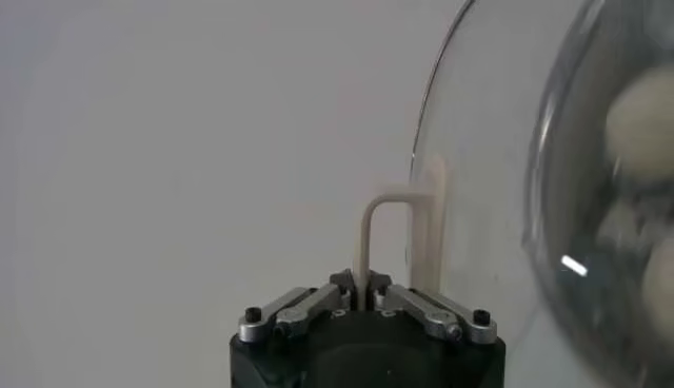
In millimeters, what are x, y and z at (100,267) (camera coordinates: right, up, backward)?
(-327, -98, -471)

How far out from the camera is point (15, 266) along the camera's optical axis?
486 mm

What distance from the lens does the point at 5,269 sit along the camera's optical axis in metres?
0.488

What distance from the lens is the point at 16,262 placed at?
0.486m

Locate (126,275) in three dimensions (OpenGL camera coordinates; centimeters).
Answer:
(-28.8, -10.9, -46.7)

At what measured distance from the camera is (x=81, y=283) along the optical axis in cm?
47.7

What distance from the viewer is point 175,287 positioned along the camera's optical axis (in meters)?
0.460

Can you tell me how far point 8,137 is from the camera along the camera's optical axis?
1.545 ft

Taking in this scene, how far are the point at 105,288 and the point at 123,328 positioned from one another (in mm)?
61

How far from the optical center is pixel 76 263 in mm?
475

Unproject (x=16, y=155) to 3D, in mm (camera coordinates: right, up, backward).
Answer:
(-444, 55, -472)

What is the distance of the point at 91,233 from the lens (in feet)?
1.536

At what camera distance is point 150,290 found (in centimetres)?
46.5

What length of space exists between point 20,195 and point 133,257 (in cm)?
18.6
